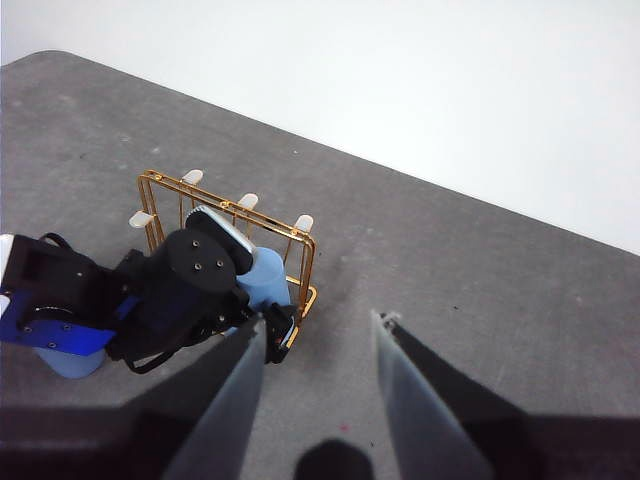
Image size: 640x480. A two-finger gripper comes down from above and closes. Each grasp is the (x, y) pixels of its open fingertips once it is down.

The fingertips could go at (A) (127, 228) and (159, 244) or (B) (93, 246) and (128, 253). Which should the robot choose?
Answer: A

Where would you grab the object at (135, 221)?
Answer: [[130, 230], [157, 242]]

